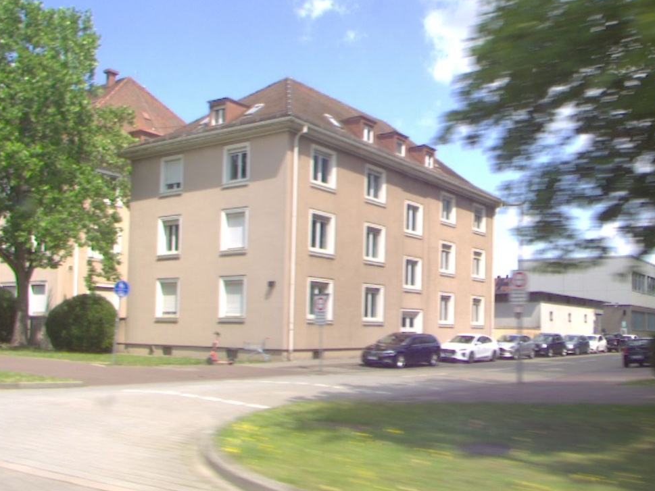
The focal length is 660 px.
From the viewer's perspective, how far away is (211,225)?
32918mm

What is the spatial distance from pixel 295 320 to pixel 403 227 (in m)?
9.79

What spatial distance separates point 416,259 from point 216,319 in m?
11.7

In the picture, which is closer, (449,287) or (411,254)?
(411,254)

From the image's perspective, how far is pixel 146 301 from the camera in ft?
117

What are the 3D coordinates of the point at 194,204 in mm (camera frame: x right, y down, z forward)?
(-6281, -1843, 33934)

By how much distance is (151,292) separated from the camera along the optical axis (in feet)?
116

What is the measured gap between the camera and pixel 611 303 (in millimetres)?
72082

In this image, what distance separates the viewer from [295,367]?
27.1 metres

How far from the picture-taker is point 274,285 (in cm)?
2972

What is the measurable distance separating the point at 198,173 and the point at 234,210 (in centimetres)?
325

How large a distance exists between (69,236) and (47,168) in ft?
12.1

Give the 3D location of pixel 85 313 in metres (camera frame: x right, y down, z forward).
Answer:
(-11.81, 3.36, 35.32)

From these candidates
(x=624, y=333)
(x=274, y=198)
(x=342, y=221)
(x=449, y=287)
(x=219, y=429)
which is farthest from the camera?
(x=624, y=333)

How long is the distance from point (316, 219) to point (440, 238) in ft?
35.3

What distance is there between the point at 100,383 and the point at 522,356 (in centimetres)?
2626

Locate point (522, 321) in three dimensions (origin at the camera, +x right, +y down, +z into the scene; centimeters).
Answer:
(1574, 587, 5168)

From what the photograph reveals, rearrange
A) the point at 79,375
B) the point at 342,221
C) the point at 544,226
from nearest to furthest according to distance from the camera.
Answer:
the point at 544,226 → the point at 79,375 → the point at 342,221

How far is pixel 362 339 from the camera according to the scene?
33285 millimetres

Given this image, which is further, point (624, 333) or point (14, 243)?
point (624, 333)

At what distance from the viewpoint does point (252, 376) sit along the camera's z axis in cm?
2284

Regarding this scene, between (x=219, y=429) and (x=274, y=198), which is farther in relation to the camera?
(x=274, y=198)

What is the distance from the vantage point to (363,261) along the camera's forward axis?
110 feet
